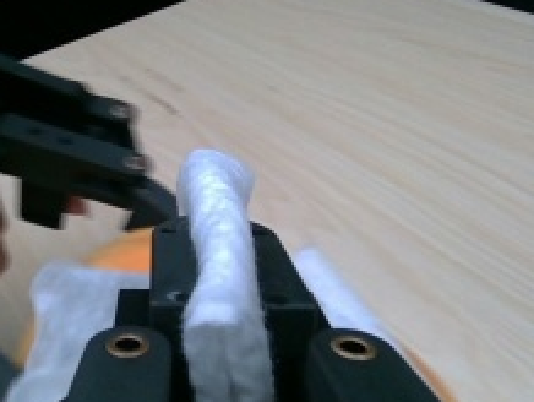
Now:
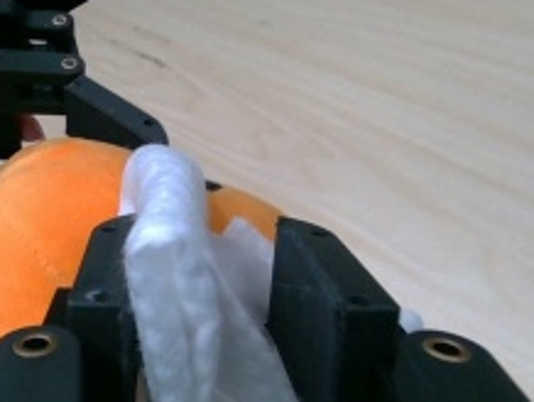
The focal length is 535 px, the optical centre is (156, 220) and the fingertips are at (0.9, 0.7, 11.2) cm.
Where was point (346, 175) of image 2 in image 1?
[347, 250]
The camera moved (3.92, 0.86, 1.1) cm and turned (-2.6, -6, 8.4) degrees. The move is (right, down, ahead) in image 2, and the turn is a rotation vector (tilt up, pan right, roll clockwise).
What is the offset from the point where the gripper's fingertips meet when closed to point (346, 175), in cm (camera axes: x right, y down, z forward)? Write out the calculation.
In image 1: (347, 250)
Lens distortion: small
With the camera's turn undone = (347, 250) rotated by (2.6, 6, -8.4) degrees = (413, 193)
Disparity in x = 413 - 346 = 67 px
Pixels from centre = 413 - 156 = 257 px
Depth = (focal length * move right - pixels from centre * move ahead) / disparity = (535 * 3.92 - 257 * 1.1) / 67 = (2097.2 - 282.7) / 67 = 1814.5 / 67 = 27.1 cm
Right of the camera = (x - centre x) * depth / focal length = (346 - 156) * 27.1 / 535 = 9.6 cm
Down from the camera = (y - centre y) * depth / focal length = (175 - 220) * 27.1 / 535 = -2.3 cm
From the fingertips = (right, down, depth) - fingertips = (9.6, -2.3, 27.1) - (0.9, 0.7, 11.2) = (8.7, -3.0, 15.9) cm
Would closing now pinch that exact spot? no
